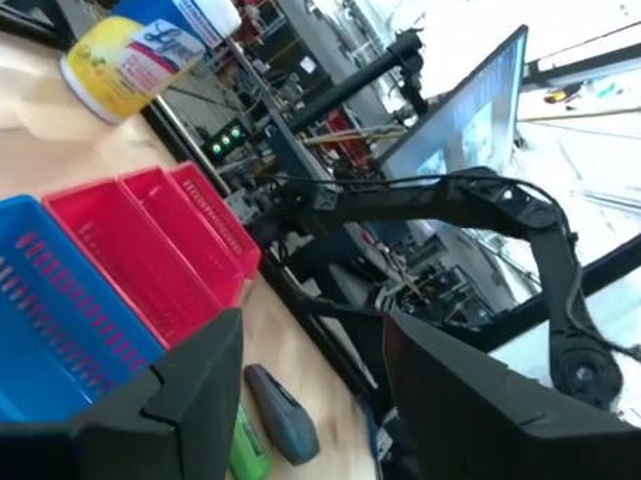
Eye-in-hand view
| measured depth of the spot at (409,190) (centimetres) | 73.0 |
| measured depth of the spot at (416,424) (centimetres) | 8.9 |
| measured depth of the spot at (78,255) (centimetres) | 28.4 |
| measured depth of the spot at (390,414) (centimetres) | 105.6 |
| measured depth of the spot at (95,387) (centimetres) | 30.1 |
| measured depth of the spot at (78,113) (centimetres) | 59.6 |
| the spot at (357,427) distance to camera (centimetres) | 91.8 |
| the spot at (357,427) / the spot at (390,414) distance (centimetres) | 16.5 |
